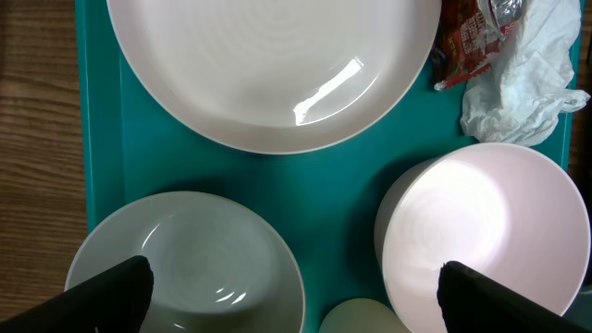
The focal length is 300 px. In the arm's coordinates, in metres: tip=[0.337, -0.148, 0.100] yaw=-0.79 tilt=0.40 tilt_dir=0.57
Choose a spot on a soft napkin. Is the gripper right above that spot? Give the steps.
Soft napkin: at (516, 98)
Where the gripper would land: (281, 209)
Error right in the image ≈ 0.135 m
Error up in the image ≈ 0.071 m
Image right, in the arm's axes = (cos(yaw), sin(yaw)) = (cos(-0.79), sin(-0.79)) = (0.704, -0.710)
Image up, in the arm's axes = (-sin(yaw), cos(yaw)) = (0.710, 0.704)
Move = error right × image right + error up × image up = 0.135 × (0.704, -0.710) + 0.071 × (0.710, 0.704) = (0.145, -0.046) m
Goal = tip + move = (0.337, -0.148) + (0.145, -0.046) = (0.482, -0.194) m
Distance to move = √(0.145² + (-0.046)²) = 0.152 m
Lined up (within 0.02 m)? 0.152 ≥ 0.02, so no
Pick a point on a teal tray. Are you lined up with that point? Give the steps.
Teal tray: at (315, 191)
Where the gripper would land: (281, 209)
Error right in the image ≈ 0.023 m
Error up in the image ≈ 0.013 m
Image right, in the arm's axes = (cos(yaw), sin(yaw)) = (cos(-0.79), sin(-0.79)) = (0.704, -0.710)
Image up, in the arm's axes = (-sin(yaw), cos(yaw)) = (0.710, 0.704)
Move = error right × image right + error up × image up = 0.023 × (0.704, -0.710) + 0.013 × (0.710, 0.704) = (0.025, -0.007) m
Goal = tip + move = (0.337, -0.148) + (0.025, -0.007) = (0.362, -0.155) m
Distance to move = √(0.025² + (-0.007)²) = 0.026 m
Lined up (within 0.02 m)? 0.026 ≥ 0.02, so no
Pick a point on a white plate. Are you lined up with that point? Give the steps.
White plate: at (278, 74)
Where the gripper would land: (281, 209)
Error right in the image ≈ -0.003 m
Error up in the image ≈ 0.086 m
Image right, in the arm's axes = (cos(yaw), sin(yaw)) = (cos(-0.79), sin(-0.79)) = (0.704, -0.710)
Image up, in the arm's axes = (-sin(yaw), cos(yaw)) = (0.710, 0.704)
Move = error right × image right + error up × image up = -0.003 × (0.704, -0.710) + 0.086 × (0.710, 0.704) = (0.059, 0.063) m
Goal = tip + move = (0.337, -0.148) + (0.059, 0.063) = (0.396, -0.085) m
Distance to move = √(0.059² + 0.063²) = 0.086 m
Lined up (within 0.02 m)? 0.086 ≥ 0.02, so no
